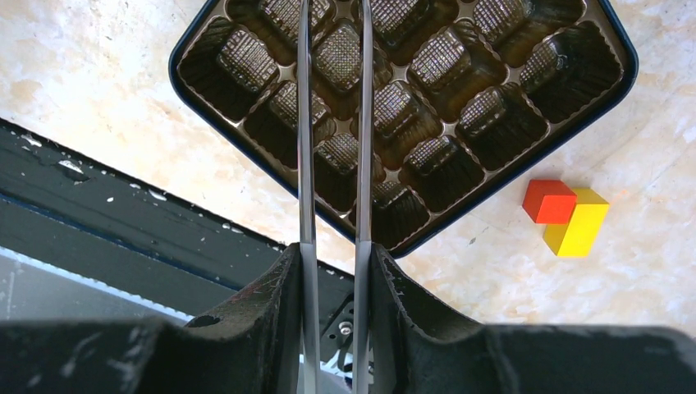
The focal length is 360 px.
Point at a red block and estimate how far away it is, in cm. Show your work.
Pixel: (549, 199)
Edges: (549, 180), (549, 223)
Apparent size = 223 - 180 = 43 px
Real size ~ 3.3 cm
Depth = focal length * real size / apparent size = 360 * 3.3 / 43 = 27.6 cm
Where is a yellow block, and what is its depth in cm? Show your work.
Pixel: (569, 238)
Edges: (557, 255), (597, 195)
Apparent size = sqrt((597 - 557)**2 + (255 - 195)**2) = 72 px
Real size ~ 5.5 cm
Depth = focal length * real size / apparent size = 360 * 5.5 / 72 = 27.5 cm
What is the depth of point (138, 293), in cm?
33.2
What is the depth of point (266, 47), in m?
0.19
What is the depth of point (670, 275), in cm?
32.7
